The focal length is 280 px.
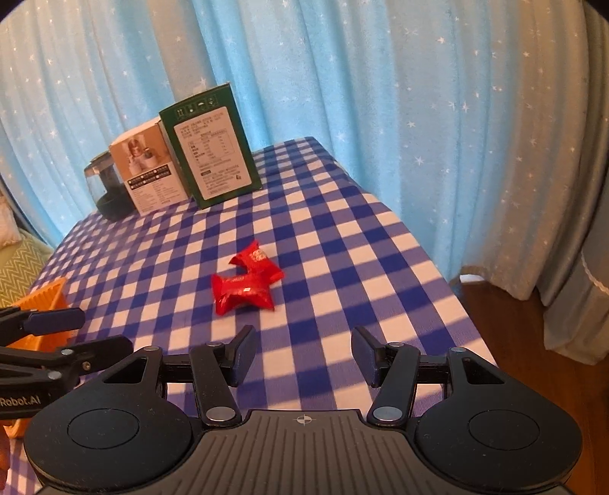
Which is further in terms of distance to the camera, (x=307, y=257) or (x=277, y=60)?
(x=277, y=60)

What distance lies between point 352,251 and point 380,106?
0.537 metres

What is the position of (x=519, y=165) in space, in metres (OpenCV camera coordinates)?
(0.741, -0.337, 0.728)

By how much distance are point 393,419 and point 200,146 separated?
0.486 m

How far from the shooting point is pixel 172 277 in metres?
0.375

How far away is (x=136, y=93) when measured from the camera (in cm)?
64.4

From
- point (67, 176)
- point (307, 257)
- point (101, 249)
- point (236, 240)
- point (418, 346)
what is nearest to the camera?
point (418, 346)

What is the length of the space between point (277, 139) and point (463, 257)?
33.50 inches

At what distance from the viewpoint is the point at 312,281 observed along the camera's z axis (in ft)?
1.039

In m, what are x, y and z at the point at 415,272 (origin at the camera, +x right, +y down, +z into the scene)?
(0.119, 0.010, 0.289)

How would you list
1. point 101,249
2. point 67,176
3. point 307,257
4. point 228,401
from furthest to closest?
point 67,176, point 101,249, point 307,257, point 228,401

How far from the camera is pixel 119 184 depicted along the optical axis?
0.586 meters

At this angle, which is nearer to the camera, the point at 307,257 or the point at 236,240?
the point at 307,257

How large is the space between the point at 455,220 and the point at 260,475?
1.003 meters

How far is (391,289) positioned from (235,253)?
0.701 feet

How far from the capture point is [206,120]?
40.8cm

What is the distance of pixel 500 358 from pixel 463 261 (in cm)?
43.3

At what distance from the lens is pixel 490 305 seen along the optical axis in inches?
41.21

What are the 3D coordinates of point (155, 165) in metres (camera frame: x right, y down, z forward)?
(-0.307, -0.203, 0.506)

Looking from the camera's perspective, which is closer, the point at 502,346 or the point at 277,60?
the point at 277,60

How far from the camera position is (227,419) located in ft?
0.180

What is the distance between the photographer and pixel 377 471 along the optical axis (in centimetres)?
4.0

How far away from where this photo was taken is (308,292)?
30.6cm
